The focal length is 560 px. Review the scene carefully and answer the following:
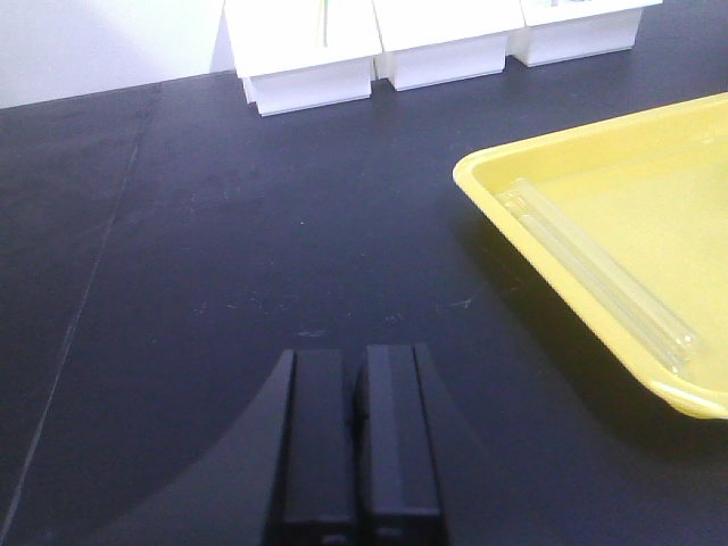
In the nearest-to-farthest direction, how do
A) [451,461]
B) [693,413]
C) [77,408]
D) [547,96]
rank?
1. [451,461]
2. [693,413]
3. [77,408]
4. [547,96]

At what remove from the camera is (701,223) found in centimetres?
37.2

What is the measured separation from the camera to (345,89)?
61.8cm

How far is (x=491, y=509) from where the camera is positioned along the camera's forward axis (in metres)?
0.071

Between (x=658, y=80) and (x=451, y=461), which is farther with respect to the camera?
(x=658, y=80)

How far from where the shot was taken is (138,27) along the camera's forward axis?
2.416ft

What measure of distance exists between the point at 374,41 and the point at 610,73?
0.256 m

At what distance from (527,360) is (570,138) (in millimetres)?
205

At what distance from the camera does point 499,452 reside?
0.252 metres

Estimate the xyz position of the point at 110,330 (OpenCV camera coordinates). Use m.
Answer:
(-0.151, 0.052, 0.352)

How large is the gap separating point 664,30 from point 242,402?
2.305 ft

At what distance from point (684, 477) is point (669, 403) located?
0.030 meters

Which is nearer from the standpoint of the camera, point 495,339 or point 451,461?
point 451,461

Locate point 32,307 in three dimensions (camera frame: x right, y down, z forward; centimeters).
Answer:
(-21.6, 4.1, 38.0)

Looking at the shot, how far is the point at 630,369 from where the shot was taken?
24.3 cm

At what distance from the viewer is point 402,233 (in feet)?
1.322

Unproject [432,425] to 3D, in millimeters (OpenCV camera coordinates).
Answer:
(13, 28, 89)

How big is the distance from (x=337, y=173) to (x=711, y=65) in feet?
1.387

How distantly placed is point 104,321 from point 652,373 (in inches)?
12.20

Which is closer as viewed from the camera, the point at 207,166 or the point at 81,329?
the point at 81,329

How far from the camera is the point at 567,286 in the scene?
0.288 meters

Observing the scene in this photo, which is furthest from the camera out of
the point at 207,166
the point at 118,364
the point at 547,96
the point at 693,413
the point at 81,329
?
the point at 547,96

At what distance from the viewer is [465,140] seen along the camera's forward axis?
51.3cm
